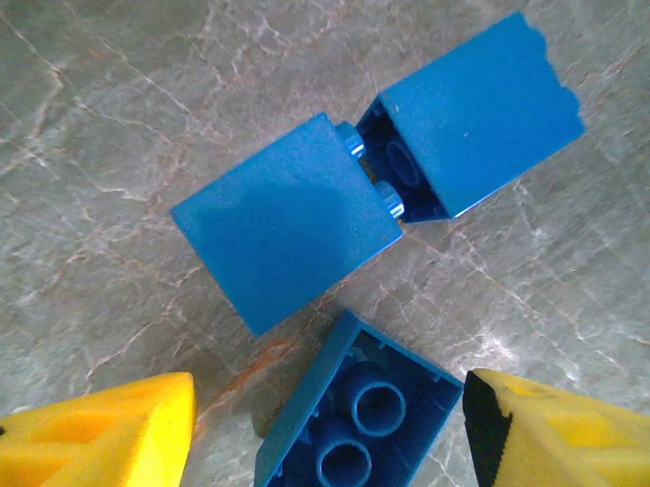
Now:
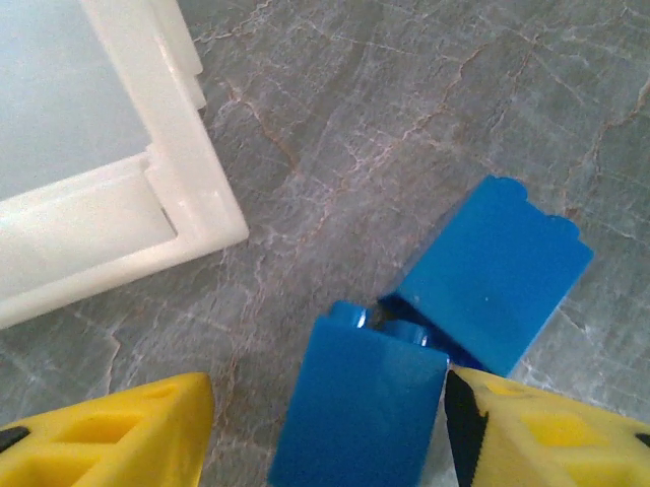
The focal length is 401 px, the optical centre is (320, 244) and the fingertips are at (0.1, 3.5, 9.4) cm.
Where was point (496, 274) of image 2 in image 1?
[484, 116]
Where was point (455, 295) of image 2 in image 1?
[436, 121]
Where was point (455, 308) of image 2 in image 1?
[431, 134]
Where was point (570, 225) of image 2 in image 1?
[574, 98]
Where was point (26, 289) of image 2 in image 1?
out of view
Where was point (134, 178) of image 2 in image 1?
out of view
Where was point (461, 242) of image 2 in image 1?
[463, 71]
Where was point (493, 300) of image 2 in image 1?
[470, 140]
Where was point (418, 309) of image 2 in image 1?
[395, 122]
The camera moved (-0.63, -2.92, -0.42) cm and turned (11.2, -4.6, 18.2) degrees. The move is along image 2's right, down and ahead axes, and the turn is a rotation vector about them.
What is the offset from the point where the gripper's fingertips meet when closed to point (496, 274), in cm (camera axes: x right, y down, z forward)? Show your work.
Same point in image 1: (484, 116)
Lens distortion: small
Without the rotation = (484, 116) rotated by (-11.2, 4.6, -18.2) degrees = (477, 146)
Parallax in y = 146 - 274 = -128 px
Pixels from centre = 146 - 244 = -98 px
Depth = (focal length * move down - pixels from centre * move ahead) / parallax = (401 * (-2.92) - (-98) * (-0.42)) / (-128) = (-1170.92 - 41.16) / (-128) = -1212.08 / (-128) = 9.5 cm
Right of the camera = (x - centre x) * depth / focal length = (496 - 320) * 9.5 / 401 = 4.2 cm
Down from the camera = (y - centre y) * depth / focal length = (274 - 244) * 9.5 / 401 = 0.7 cm
Offset = (right, down, depth) - fingertips = (4.2, 0.7, 9.5) - (0.1, 3.5, 9.4) = (4.1, -2.8, 0.1) cm
Would closing now pinch that exact spot? no
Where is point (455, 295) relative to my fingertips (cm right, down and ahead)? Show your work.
Same point in image 1: (436, 121)
Lens distortion: small
Without the rotation = (436, 121) rotated by (-11.2, 4.6, -18.2) degrees = (433, 166)
Parallax in y = 166 - 295 = -129 px
Pixels from centre = 166 - 244 = -78 px
Depth = (focal length * move down - pixels from centre * move ahead) / parallax = (401 * (-2.92) - (-78) * (-0.42)) / (-129) = (-1170.92 - 32.76) / (-129) = -1203.68 / (-129) = 9.3 cm
Right of the camera = (x - centre x) * depth / focal length = (455 - 320) * 9.3 / 401 = 3.1 cm
Down from the camera = (y - centre y) * depth / focal length = (295 - 244) * 9.3 / 401 = 1.2 cm
Offset = (right, down, depth) - fingertips = (3.1, 1.2, 9.3) - (0.1, 3.5, 9.4) = (3.0, -2.3, -0.1) cm
Would closing now pinch that exact spot? no
